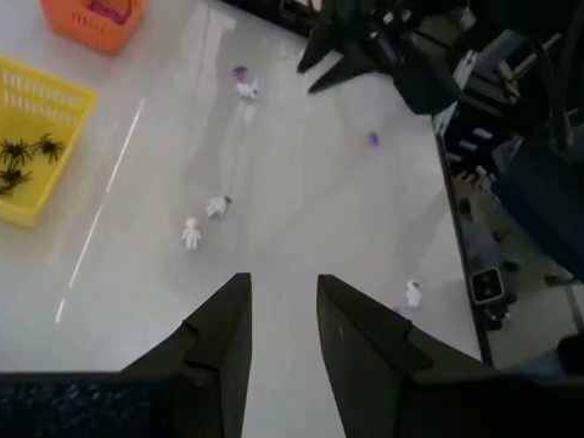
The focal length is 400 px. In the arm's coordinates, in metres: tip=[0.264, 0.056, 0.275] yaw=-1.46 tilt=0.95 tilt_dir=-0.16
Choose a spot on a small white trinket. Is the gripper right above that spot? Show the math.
Small white trinket: pixel (191, 235)
Going straight down, the gripper lands at: (149, 407)
Offset right in the image ≈ 0.021 m
Offset up in the image ≈ 0.168 m
Image right, in the arm's axes = (cos(yaw), sin(yaw)) = (cos(-1.46), sin(-1.46)) = (0.111, -0.994)
Image up, in the arm's axes = (-sin(yaw), cos(yaw)) = (0.994, 0.111)
Move = offset right × image right + offset up × image up = 0.021 × (0.111, -0.994) + 0.168 × (0.994, 0.111) = (0.169, -0.002) m
Goal = tip + move = (0.264, 0.056) + (0.169, -0.002) = (0.433, 0.054) m
Distance to move = √(0.169² + (-0.002)²) = 0.169 m
Lined up (within 0.02 m)? 0.169 ≥ 0.02, so no
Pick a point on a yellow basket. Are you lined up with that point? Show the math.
Yellow basket: pixel (10, 104)
Going straight down, the gripper lands at: (149, 407)
Offset right in the image ≈ -0.184 m
Offset up in the image ≈ 0.280 m
Image right, in the arm's axes = (cos(yaw), sin(yaw)) = (cos(-1.46), sin(-1.46)) = (0.111, -0.994)
Image up, in the arm's axes = (-sin(yaw), cos(yaw)) = (0.994, 0.111)
Move = offset right × image right + offset up × image up = -0.184 × (0.111, -0.994) + 0.280 × (0.994, 0.111) = (0.258, 0.214) m
Goal = tip + move = (0.264, 0.056) + (0.258, 0.214) = (0.522, 0.270) m
Distance to move = √(0.258² + 0.214²) = 0.335 m
Lined up (within 0.02 m)? 0.335 ≥ 0.02, so no
